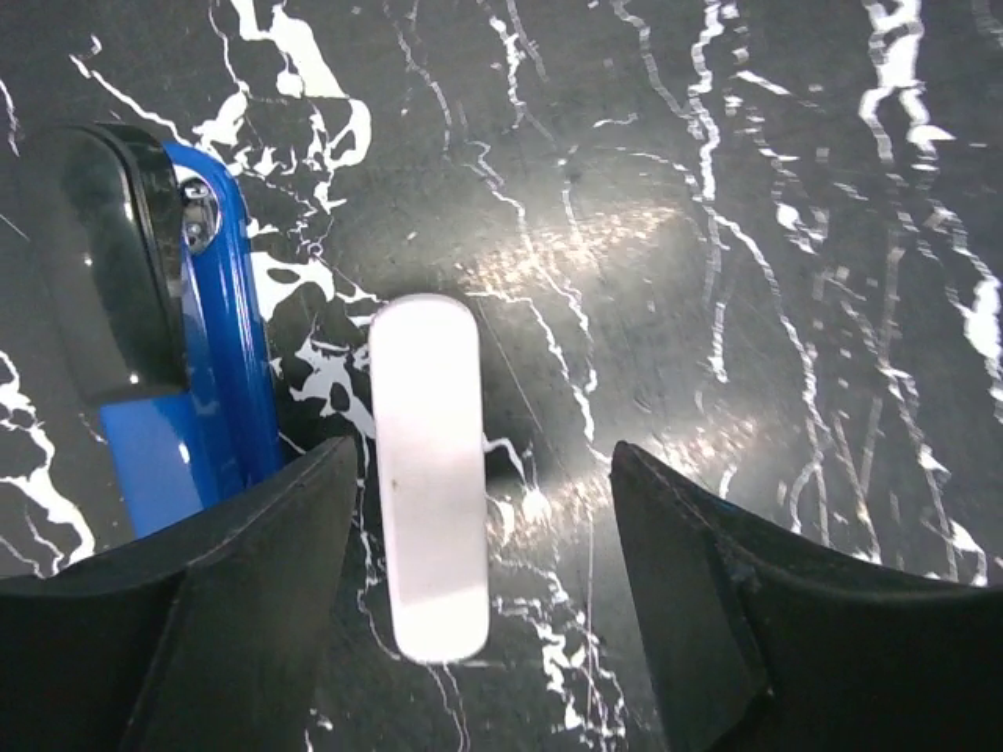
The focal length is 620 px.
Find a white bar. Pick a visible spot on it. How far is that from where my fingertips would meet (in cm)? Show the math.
Where the fingertips would meet: pixel (482, 456), depth: about 14.9 cm
White bar: pixel (423, 337), depth: about 15.3 cm
Ahead = object depth - fingertip depth = 15.3 - 14.9 = 0.4 cm
Right of the fingertips: about -1.4 cm
Down from the fingertips: about -2.9 cm
Total distance = sqrt(ahead^2 + right^2 + down^2) = sqrt(0.4^2 + (-1.4)^2 + (-2.9)^2) = 3.2 cm
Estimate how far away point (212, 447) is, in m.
0.160
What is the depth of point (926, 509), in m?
0.224
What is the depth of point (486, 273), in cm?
20.2
